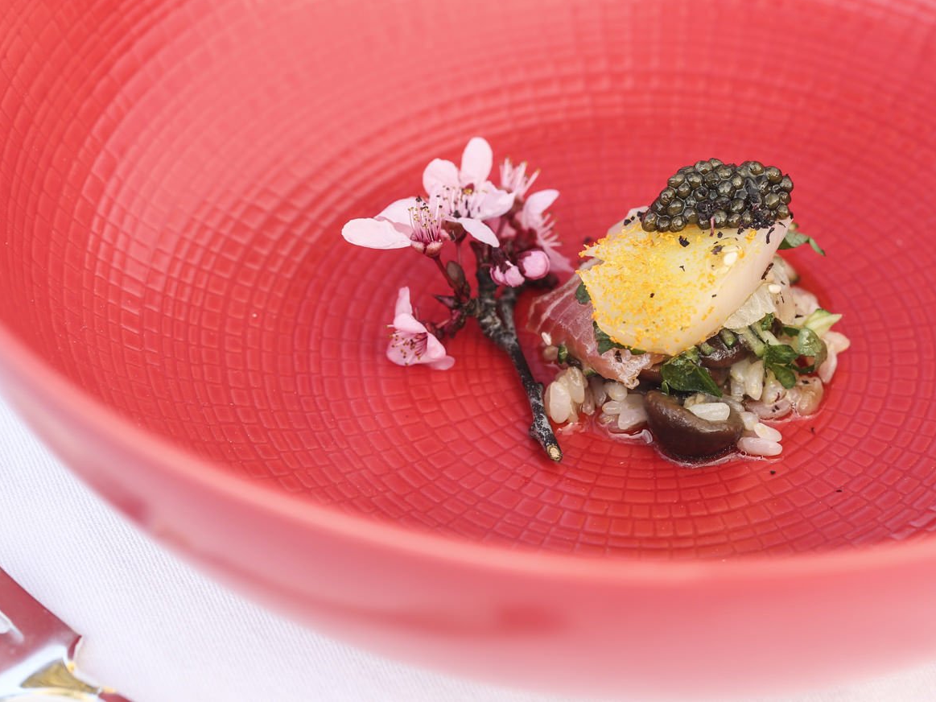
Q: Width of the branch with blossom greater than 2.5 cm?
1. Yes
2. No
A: 1.
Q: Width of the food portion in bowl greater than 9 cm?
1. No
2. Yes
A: 1.
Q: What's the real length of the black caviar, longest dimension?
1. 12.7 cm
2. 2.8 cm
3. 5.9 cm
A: 2.
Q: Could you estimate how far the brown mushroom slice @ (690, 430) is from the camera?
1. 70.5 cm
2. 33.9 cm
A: 2.
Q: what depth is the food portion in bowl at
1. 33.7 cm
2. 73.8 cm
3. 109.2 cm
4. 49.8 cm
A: 1.
